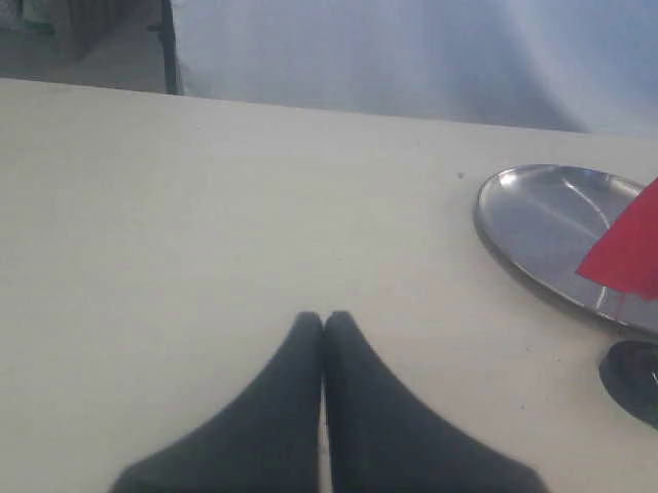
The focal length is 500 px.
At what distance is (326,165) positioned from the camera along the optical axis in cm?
54.7

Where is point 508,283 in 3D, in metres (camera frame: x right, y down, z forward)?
(0.149, 0.050, 0.419)

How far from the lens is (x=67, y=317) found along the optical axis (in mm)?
340

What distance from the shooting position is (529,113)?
2.773ft

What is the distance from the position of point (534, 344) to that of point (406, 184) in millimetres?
223

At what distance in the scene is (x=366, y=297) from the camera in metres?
0.39

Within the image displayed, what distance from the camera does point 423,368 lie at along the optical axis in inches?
13.26

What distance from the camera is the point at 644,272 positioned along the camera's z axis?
0.35 meters

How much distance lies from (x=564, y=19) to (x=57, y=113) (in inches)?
28.02

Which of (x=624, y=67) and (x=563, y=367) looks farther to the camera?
(x=624, y=67)

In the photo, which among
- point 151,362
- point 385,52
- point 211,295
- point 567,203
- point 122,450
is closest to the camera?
point 122,450

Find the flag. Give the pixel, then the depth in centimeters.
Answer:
(629,251), 35.6 centimeters

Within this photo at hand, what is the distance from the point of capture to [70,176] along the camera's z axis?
1.570ft

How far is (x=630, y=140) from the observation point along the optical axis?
2.361ft

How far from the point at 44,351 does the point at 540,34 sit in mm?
771

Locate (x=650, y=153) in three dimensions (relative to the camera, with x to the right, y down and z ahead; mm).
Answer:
(434, -94, 687)

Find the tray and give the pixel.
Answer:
(544, 221)

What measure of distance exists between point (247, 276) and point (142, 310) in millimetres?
79

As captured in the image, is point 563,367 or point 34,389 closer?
point 34,389
